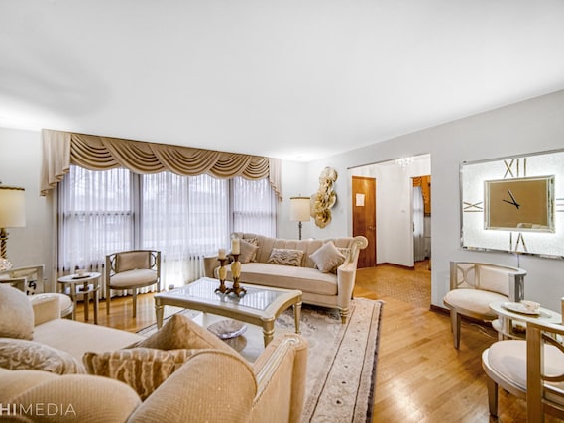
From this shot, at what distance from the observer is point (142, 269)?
336 cm

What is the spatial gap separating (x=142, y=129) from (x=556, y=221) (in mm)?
4598

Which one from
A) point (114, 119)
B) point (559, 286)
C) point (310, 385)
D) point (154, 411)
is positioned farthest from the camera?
point (114, 119)

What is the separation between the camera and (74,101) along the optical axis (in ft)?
7.88

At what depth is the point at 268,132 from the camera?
347 cm

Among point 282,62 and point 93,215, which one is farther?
point 93,215

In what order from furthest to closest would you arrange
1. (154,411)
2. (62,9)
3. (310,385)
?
(310,385), (62,9), (154,411)

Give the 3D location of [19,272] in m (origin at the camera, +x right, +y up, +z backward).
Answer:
(-2.76, -0.64, -2.54)

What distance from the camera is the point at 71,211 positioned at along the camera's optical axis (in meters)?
3.33

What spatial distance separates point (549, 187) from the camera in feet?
7.58

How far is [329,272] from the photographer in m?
3.13

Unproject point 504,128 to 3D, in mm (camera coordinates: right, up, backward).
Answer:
(2315, 870, -2602)

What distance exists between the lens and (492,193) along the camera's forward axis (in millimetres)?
2677

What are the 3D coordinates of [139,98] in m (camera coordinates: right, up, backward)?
(-1.40, 1.10, -2.38)

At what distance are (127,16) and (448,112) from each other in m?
3.06

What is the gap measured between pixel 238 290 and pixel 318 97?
2.07 metres

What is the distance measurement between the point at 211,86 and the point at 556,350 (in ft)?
9.88

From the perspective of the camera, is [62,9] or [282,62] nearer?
[62,9]

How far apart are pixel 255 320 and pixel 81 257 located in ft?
9.68

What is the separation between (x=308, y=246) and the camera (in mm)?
3710

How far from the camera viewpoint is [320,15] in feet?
4.59

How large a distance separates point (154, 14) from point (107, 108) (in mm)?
1653

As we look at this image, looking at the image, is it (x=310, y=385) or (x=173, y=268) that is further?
(x=173, y=268)
